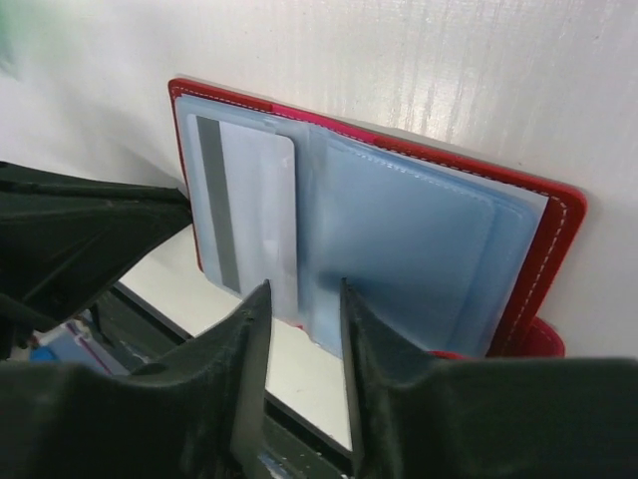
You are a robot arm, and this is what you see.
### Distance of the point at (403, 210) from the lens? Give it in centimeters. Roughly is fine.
12

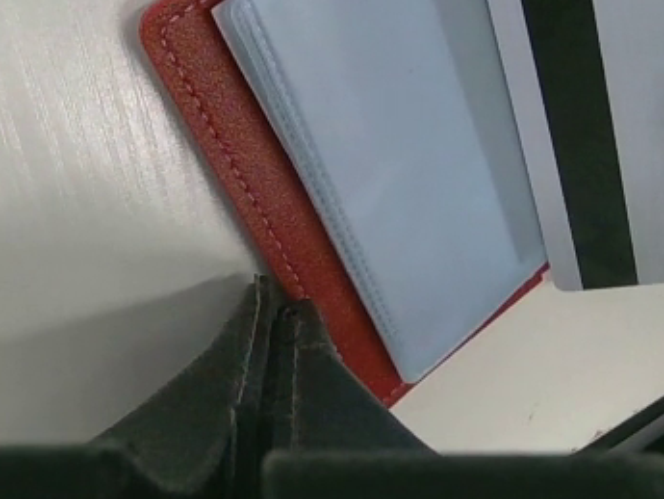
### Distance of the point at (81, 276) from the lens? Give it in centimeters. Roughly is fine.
13

